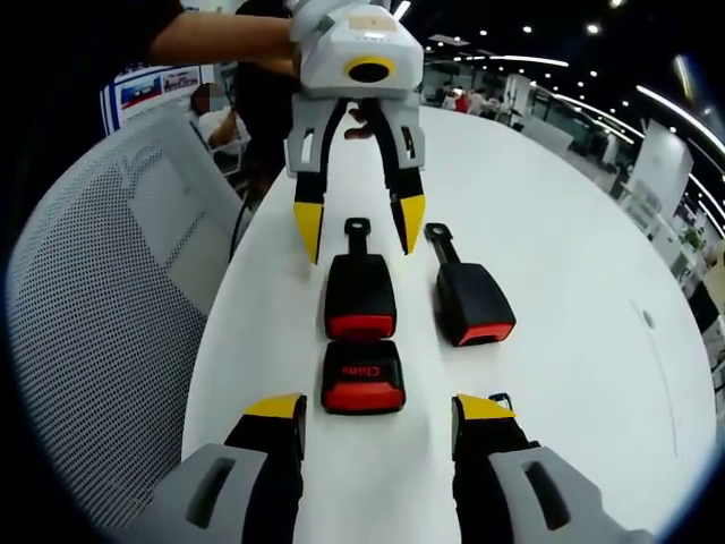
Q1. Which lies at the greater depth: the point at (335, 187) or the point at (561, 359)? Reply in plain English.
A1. The point at (335, 187) is the farther one.

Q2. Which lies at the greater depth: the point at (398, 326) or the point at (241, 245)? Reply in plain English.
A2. The point at (241, 245) is the farther one.

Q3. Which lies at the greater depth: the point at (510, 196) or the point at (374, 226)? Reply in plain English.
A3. The point at (510, 196) is the farther one.

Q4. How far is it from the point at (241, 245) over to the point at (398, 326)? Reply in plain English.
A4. Just about 194 millimeters.

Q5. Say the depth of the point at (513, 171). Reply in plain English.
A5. Roughly 477 millimeters from the viewpoint.

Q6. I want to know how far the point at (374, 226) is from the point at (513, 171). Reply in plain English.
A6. Somewhere around 458 millimeters.

